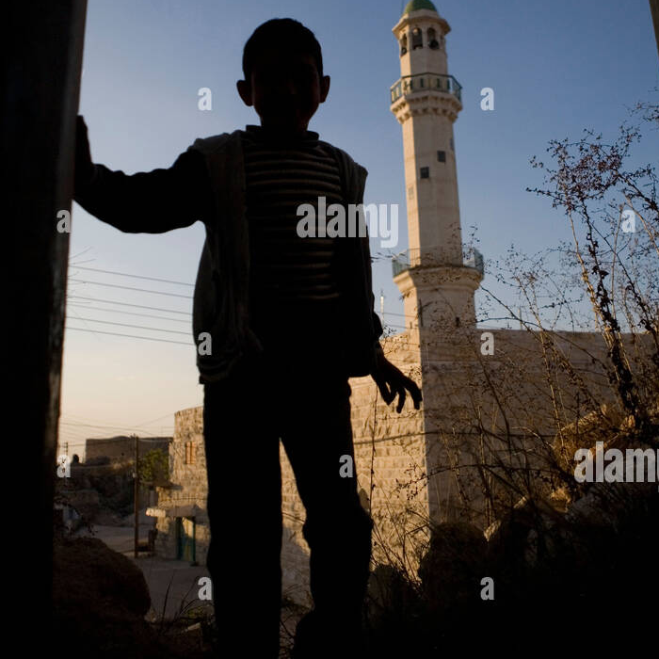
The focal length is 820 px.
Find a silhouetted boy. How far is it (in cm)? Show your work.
Location: (274, 353)
Edge pixels: (252, 34), (299, 656)
Size in the image = √((299 − 252)² + (656 − 34)²) = 624 px
Physical size ≈ 120.9 cm
Depth = focal length × physical size ÷ size in the image = 820 × 120.9 ÷ 624 = 158.9 cm
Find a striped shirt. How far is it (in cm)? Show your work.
Location: (278, 240)
Edge pixels: (285, 146), (296, 329)
Size in the image = √((296 − 285)² + (329 − 146)²) = 183 px
Physical size ≈ 37.0 cm
Depth = focal length × physical size ÷ size in the image = 820 × 37.0 ÷ 183 = 165.8 cm
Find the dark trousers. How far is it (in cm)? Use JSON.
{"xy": [261, 508], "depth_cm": 149.8}
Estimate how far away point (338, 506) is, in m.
1.555
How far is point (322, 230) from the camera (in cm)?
168.0
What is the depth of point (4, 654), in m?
0.983
